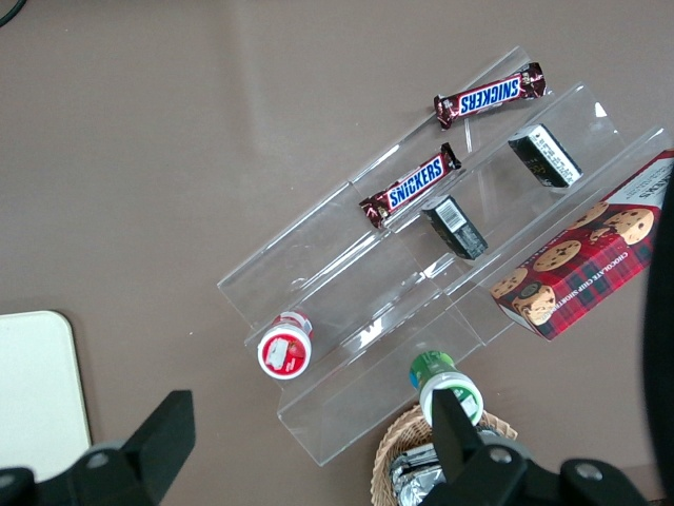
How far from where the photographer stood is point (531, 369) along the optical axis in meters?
0.61

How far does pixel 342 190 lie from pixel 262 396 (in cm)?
32.0

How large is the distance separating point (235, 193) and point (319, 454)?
0.36 meters

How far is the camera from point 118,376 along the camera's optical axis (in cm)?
60.3

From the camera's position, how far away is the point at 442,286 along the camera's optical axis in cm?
54.3

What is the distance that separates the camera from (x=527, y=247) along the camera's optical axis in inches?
22.32

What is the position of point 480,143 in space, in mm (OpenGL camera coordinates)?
(188, 145, -573)

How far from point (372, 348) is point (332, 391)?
7.3 centimetres

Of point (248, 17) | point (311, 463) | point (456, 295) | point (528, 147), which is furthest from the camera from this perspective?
point (311, 463)

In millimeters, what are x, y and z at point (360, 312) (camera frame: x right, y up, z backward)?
(25, -90, -599)

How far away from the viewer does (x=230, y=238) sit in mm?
586

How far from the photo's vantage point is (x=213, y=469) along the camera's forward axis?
620mm

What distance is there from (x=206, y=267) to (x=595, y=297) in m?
0.47

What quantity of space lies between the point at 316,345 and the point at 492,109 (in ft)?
1.33

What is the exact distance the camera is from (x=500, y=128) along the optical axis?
1.868ft

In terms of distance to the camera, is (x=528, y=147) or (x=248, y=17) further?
(x=248, y=17)

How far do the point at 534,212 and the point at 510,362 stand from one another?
0.22 metres

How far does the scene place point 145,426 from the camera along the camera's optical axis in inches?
4.54

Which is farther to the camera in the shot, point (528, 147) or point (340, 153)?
point (340, 153)

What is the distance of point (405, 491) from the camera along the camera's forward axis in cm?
55.2

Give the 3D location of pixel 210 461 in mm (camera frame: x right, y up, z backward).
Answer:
(-196, -311, -619)

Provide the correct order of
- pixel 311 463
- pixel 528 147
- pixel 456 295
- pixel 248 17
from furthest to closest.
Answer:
1. pixel 311 463
2. pixel 248 17
3. pixel 456 295
4. pixel 528 147

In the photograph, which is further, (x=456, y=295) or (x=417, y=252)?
(x=417, y=252)
